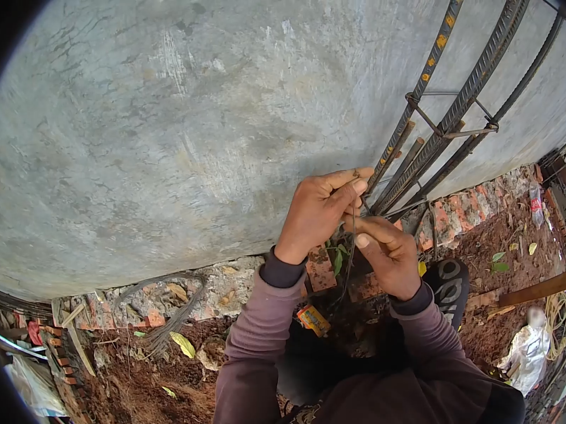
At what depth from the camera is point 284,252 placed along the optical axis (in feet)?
0.822

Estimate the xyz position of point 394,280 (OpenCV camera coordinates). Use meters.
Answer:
(0.138, 0.086, 0.236)

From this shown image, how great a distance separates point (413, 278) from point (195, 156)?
310 mm

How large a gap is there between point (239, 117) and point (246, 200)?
0.584 feet

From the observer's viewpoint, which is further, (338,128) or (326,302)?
(326,302)

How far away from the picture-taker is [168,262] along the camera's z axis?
1.744 feet

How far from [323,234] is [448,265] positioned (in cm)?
34.9

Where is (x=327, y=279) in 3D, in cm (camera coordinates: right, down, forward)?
(13.8, 21.3, 65.5)

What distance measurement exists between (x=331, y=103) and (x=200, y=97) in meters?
0.135

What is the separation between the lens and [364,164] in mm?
342

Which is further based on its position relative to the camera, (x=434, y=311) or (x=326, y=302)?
(x=326, y=302)

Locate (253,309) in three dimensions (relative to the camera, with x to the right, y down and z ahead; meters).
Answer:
(-0.042, 0.134, 0.277)

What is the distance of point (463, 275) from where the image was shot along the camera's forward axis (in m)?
0.330

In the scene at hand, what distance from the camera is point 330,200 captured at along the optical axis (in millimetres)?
250

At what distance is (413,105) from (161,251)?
1.766 ft

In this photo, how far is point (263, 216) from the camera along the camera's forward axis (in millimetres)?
444

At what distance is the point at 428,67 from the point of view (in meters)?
0.135

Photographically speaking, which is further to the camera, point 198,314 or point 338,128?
point 198,314

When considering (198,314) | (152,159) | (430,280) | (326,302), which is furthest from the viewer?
(326,302)

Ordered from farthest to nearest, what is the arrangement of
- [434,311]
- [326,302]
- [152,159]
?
[326,302] > [434,311] > [152,159]

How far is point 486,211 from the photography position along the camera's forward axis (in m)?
0.669

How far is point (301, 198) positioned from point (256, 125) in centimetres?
9.8

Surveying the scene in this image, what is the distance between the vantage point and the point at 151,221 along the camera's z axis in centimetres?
32.1
